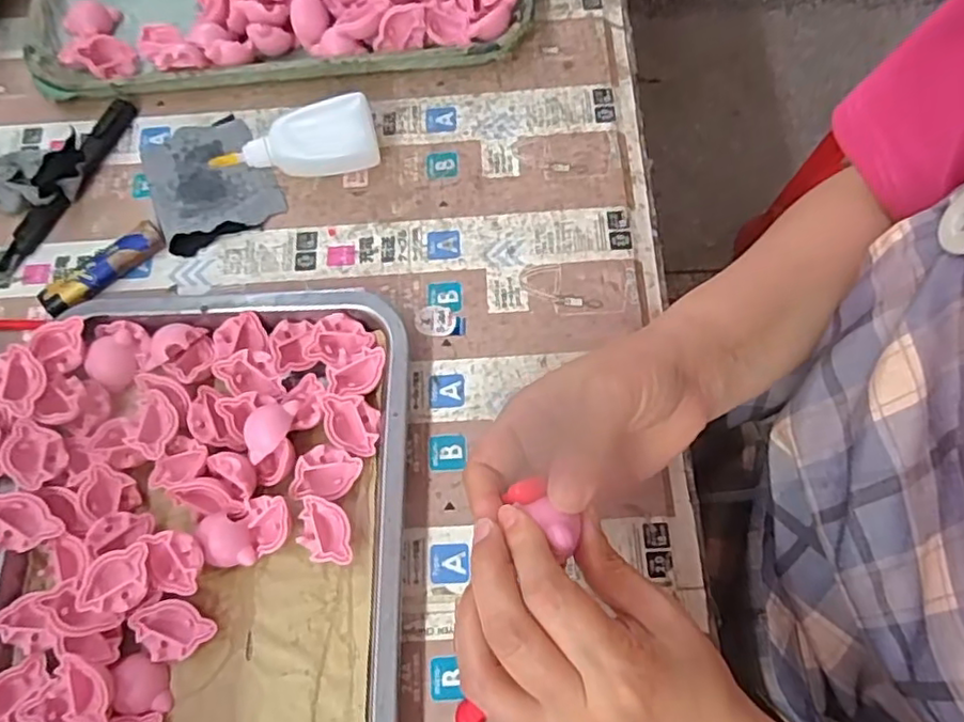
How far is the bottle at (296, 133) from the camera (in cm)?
41.8
